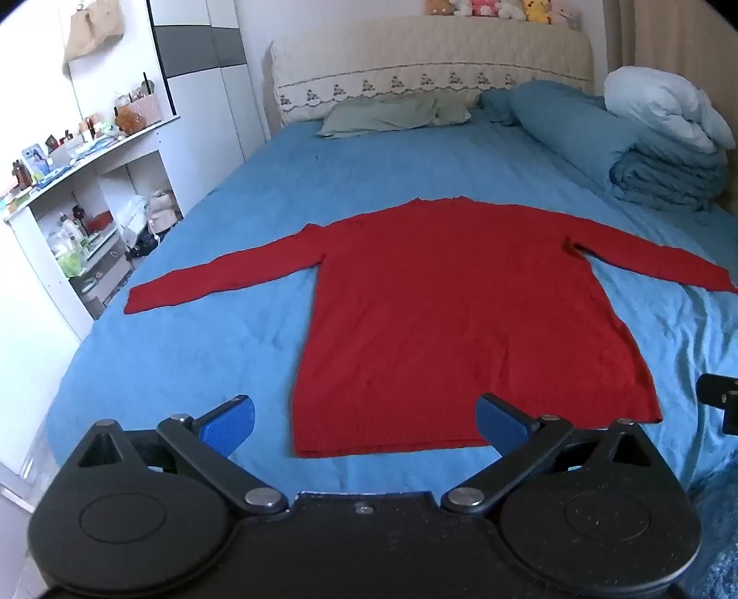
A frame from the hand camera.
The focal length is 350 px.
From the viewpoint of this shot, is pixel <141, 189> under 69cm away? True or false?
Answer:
false
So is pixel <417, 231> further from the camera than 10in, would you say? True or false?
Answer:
true
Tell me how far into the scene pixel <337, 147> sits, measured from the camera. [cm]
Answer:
roughly 124cm
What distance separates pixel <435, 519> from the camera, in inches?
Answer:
roughly 2in
